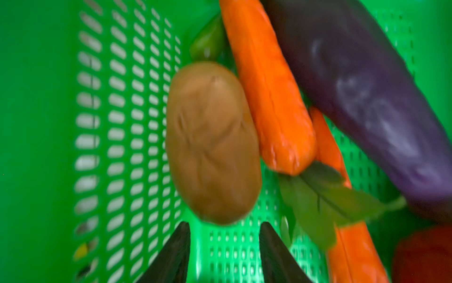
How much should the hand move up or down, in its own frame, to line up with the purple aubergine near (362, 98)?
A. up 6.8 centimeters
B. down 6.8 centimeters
A. up 6.8 centimeters
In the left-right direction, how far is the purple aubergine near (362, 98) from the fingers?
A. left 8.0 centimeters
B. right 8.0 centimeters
B. right 8.0 centimeters
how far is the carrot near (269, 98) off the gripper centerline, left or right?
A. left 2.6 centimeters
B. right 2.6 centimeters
B. right 2.6 centimeters
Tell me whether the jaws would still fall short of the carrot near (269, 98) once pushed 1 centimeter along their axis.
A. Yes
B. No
A. Yes
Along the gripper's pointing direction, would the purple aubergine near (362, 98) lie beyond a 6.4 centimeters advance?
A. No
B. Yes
A. No
